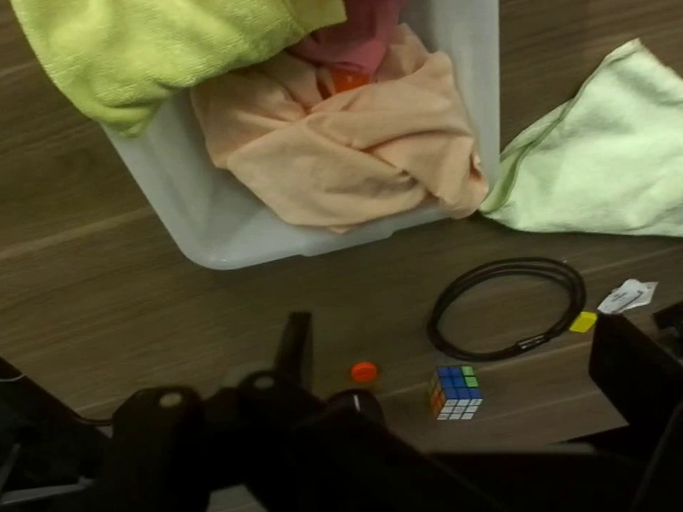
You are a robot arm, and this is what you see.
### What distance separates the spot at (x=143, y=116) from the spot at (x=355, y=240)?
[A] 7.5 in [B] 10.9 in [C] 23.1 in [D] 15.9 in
[A]

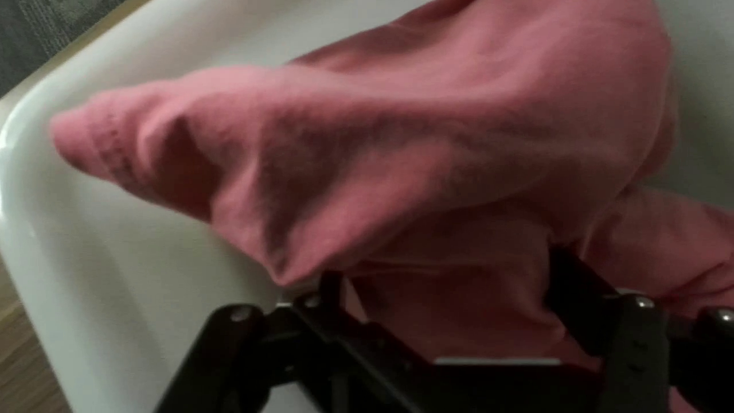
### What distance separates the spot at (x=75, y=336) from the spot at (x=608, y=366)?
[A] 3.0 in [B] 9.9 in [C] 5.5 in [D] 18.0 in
[C]

